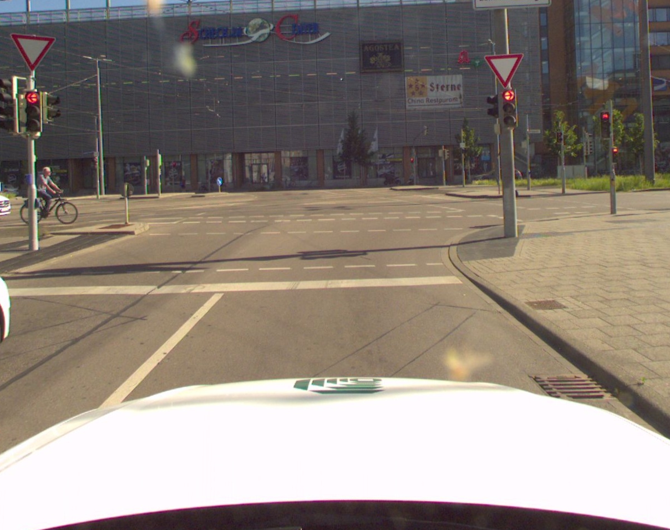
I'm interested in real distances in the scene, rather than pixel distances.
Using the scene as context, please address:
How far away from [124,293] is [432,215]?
40.5ft

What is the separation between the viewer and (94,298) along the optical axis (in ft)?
22.3

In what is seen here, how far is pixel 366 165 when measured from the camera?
5783 cm

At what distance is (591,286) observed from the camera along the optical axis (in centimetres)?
660

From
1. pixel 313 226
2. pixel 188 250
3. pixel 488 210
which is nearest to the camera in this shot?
pixel 188 250

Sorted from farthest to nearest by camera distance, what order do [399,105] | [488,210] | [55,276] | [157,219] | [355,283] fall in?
1. [399,105]
2. [488,210]
3. [157,219]
4. [55,276]
5. [355,283]

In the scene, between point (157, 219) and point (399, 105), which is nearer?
point (157, 219)

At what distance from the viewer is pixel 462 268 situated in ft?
28.3

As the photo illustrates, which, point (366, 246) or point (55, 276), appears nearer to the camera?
point (55, 276)

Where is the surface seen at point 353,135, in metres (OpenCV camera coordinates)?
(1.92, -13.55, 55.82)

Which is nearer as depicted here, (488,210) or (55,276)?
(55,276)

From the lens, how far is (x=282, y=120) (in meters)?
64.8

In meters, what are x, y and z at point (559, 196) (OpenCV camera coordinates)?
(10.78, -3.30, 25.78)

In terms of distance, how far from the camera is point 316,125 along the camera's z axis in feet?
212

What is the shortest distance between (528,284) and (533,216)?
35.2 ft

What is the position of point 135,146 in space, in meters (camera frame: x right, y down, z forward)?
(-25.25, -14.76, 66.13)

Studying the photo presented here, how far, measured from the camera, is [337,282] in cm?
763

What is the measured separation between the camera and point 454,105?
63447 mm

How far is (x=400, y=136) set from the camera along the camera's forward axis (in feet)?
212

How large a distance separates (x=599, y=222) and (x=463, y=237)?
4.38 meters

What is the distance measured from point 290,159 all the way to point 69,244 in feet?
182

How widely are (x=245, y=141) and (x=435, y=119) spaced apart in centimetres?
2355

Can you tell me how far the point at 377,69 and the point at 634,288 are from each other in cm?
6137
